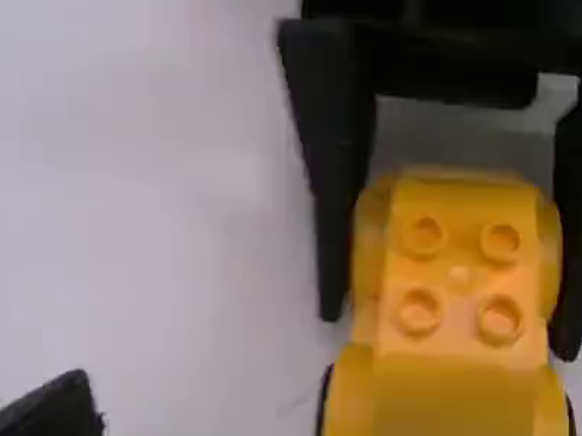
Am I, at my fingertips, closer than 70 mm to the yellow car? Yes.
